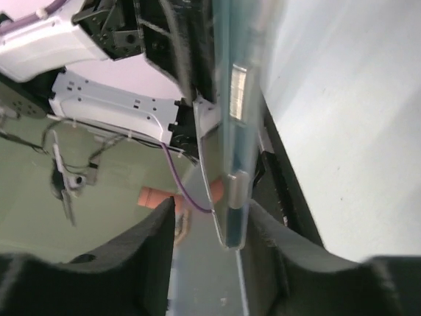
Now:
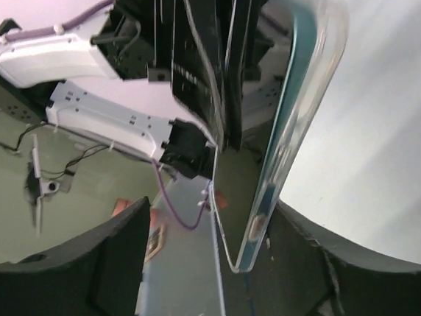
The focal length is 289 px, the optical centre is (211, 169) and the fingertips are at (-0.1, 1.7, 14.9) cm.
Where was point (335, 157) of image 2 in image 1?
[353, 119]
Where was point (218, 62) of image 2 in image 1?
[177, 2]
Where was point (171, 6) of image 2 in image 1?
out of view
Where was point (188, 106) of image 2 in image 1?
[159, 65]
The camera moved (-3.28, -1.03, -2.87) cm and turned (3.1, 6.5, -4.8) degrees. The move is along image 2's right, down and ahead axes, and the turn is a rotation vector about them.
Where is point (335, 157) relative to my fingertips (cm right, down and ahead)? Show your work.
Same point in image 1: (353, 119)
Lens distortion: small
With the camera's turn undone = (353, 119) rotated by (-3.1, -6.5, 4.8) degrees = (316, 147)
Disparity in x = 316 - 335 = -19 px
Pixels from centre = 316 - 211 = 105 px
Depth = (focal length * move right - pixels from centre * move ahead) / disparity = (289 * (-3.28) - 105 * (-2.87)) / (-19) = (-947.92 - (-301.35)) / (-19) = -646.57 / (-19) = 34.0 cm
Right of the camera: about 14.8 cm
Down from the camera: about -1.5 cm
From the fingertips = (right, down, depth) - fingertips = (14.8, -1.5, 34.0) - (-0.1, 1.7, 14.9) = (14.9, -3.2, 19.1) cm
Between the fingers? no
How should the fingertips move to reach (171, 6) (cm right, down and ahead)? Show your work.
Same point in image 1: out of view, so can't triangulate
Estimated depth: about 18.5 cm
Right of the camera = (x - centre x) * depth / focal length = (171 - 211) * 18.5 / 289 = -2.6 cm
Down from the camera = (y - centre y) * depth / focal length = (6 - 169) * 18.5 / 289 = -10.4 cm
From the fingertips = (right, down, depth) - fingertips = (-2.6, -10.4, 18.5) - (-0.1, 1.7, 14.9) = (-2.5, -12.1, 3.6) cm
Between the fingers? no
